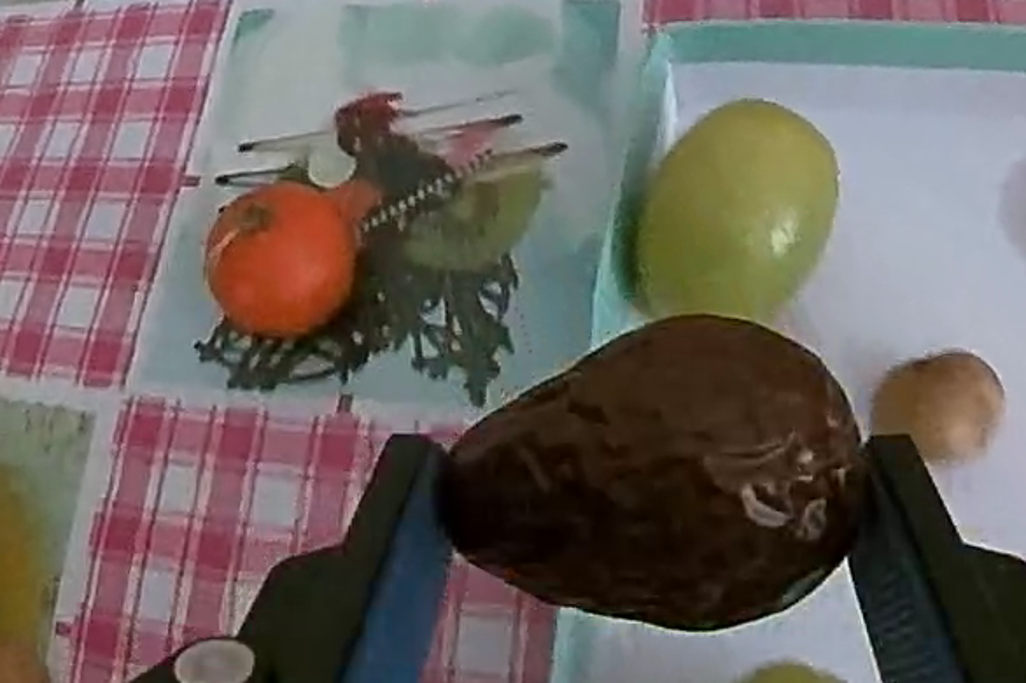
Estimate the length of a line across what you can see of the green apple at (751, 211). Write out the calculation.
Physical size: about 4.0 cm
Opposite edges: (639, 203), (834, 217)
Size in pixels = sqrt((834 - 639)^2 + (217 - 203)^2) = 196 px
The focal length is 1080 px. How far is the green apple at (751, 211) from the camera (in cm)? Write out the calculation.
Depth = focal length * physical size / size in pixels = 1080 * 4.0 / 196 = 22.0 cm
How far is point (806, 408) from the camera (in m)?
0.104
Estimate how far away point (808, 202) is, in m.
0.216
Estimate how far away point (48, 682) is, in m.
0.204
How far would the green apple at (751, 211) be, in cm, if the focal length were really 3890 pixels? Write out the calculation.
Depth = focal length * physical size / size in pixels = 3890 * 4.0 / 196 = 79.4 cm
